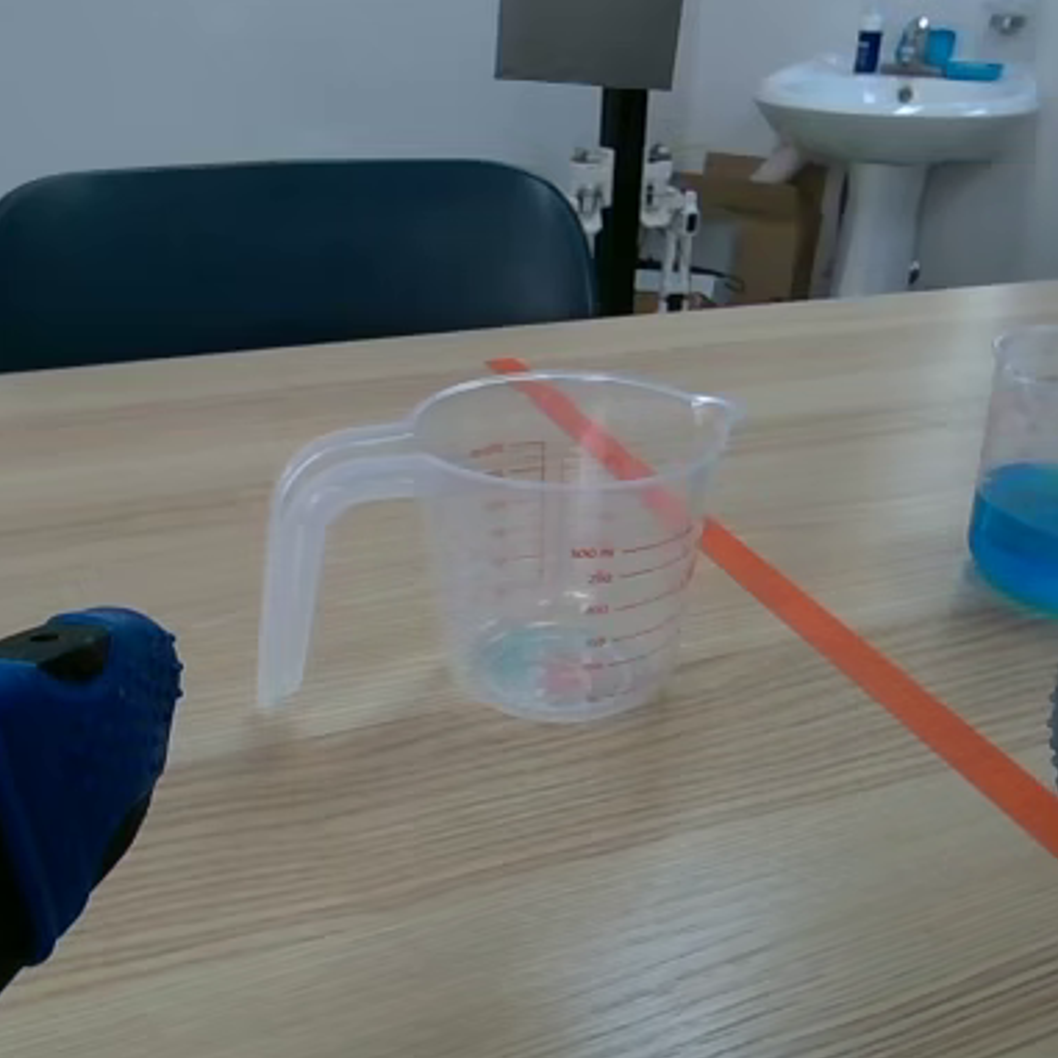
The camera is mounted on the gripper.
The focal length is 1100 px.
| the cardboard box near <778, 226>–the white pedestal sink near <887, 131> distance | 14.0 in |
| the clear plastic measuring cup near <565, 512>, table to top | 3.4 in |
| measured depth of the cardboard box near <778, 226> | 101.2 in |
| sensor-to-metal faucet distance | 92.2 in |
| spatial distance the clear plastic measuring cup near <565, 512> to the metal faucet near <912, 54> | 101.8 in |
